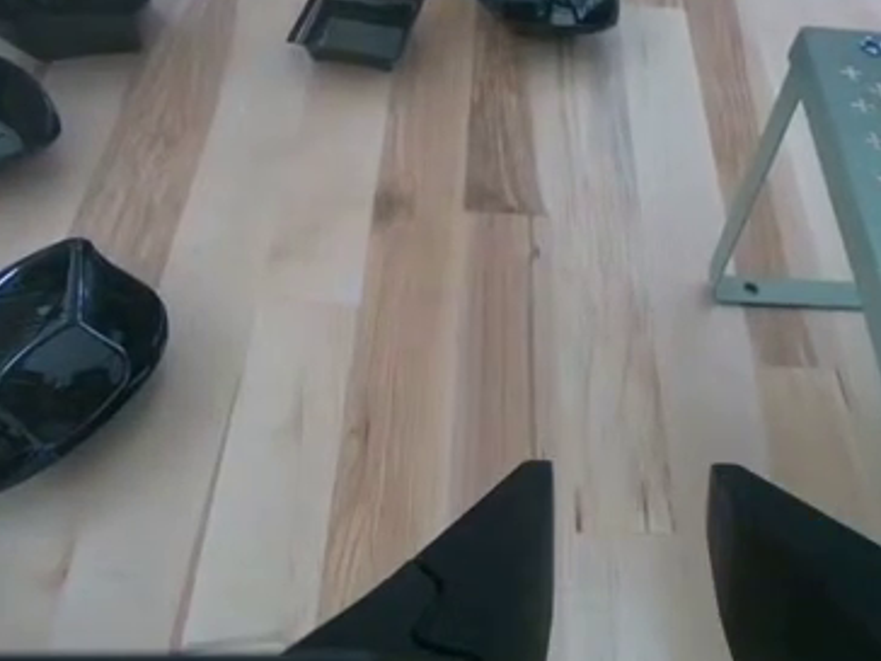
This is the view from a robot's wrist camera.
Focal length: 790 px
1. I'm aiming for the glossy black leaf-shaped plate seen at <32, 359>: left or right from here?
left
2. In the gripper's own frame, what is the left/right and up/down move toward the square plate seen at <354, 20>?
left by 126 mm, up by 83 mm
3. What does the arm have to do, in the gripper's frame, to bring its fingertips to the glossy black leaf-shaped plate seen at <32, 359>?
left by 220 mm, down by 52 mm, forward by 196 mm
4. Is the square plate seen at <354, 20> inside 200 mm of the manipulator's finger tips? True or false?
false
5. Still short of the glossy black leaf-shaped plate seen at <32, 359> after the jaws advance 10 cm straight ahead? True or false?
true
